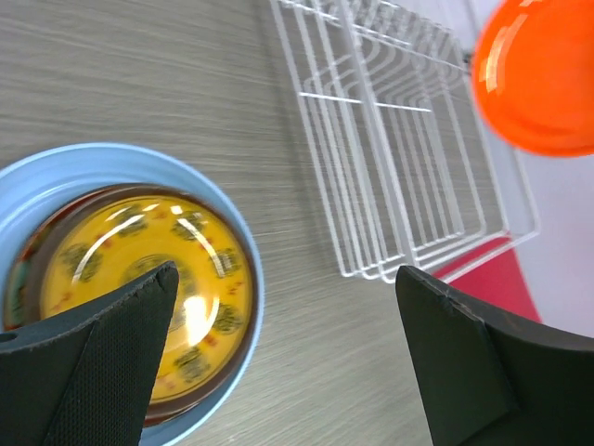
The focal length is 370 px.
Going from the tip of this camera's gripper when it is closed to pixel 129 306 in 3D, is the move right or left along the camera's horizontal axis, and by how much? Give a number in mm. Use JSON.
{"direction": "left", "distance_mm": 45}

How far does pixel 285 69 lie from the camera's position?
1.327 ft

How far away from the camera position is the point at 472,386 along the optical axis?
0.09 meters

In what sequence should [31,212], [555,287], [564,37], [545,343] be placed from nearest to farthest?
[545,343] → [31,212] → [564,37] → [555,287]

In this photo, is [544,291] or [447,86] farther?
[544,291]

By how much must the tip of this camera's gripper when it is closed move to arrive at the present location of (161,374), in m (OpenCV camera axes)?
(-0.086, 0.080, 0.088)

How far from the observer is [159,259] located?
0.26 m

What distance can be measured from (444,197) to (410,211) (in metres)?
0.10

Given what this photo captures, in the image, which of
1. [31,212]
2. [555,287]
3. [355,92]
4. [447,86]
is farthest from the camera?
[555,287]

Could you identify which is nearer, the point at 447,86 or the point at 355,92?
the point at 355,92

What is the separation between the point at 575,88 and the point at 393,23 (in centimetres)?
37.0

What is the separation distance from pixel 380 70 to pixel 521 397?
531 millimetres

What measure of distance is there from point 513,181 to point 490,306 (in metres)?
0.80

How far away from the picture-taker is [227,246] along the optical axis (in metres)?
0.28

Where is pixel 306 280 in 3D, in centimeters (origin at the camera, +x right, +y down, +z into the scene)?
(0.9, 5.4, 36.0)

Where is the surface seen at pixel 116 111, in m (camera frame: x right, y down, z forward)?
(-0.138, -0.086, 0.275)

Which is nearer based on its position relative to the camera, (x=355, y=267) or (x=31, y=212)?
(x=31, y=212)

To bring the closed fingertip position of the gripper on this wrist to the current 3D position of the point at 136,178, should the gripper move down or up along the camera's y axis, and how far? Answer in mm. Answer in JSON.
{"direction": "up", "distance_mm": 51}

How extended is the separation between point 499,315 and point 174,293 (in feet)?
0.37

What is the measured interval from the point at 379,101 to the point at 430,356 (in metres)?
0.45

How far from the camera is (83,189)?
9.22 inches

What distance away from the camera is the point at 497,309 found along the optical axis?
0.313 feet

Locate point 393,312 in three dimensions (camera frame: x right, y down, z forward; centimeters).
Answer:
(11.4, 10.4, 43.4)

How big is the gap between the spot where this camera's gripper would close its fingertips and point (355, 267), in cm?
27.0

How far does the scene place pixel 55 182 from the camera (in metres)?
0.23

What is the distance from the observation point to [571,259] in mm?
704

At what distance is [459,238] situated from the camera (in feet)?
1.88
